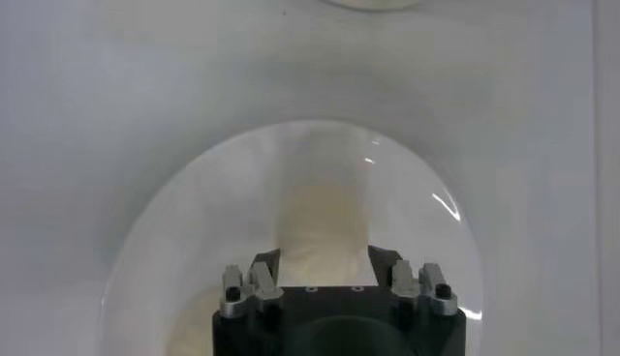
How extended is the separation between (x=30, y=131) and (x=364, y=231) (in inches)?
10.29

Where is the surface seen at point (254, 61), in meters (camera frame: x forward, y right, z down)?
(0.260, -0.048, -0.100)

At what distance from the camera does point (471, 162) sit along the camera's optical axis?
0.320 meters

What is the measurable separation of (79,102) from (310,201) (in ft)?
0.608

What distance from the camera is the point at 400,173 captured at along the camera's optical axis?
290 millimetres

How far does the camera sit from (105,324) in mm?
227

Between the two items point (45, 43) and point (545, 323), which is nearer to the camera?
point (45, 43)

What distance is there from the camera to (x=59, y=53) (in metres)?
0.222

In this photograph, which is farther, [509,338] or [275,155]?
[509,338]

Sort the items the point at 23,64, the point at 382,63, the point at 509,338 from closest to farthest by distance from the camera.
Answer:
1. the point at 23,64
2. the point at 382,63
3. the point at 509,338

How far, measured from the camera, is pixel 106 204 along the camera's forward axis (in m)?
0.230

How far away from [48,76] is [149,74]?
0.065 metres

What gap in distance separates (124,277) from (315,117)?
0.191m

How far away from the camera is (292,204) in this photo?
264 mm

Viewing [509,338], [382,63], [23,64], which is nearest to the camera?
[23,64]

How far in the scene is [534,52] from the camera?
34.4cm

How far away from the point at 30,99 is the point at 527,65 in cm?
45.0

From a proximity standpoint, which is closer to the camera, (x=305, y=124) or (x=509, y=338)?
(x=305, y=124)

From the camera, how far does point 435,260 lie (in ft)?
0.991

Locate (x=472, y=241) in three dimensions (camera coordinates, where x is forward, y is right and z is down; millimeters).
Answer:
(313, 158, 57)

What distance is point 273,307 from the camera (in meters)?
0.150

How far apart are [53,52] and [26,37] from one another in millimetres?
18

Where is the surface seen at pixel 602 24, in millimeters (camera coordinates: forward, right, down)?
(370, 338, -186)
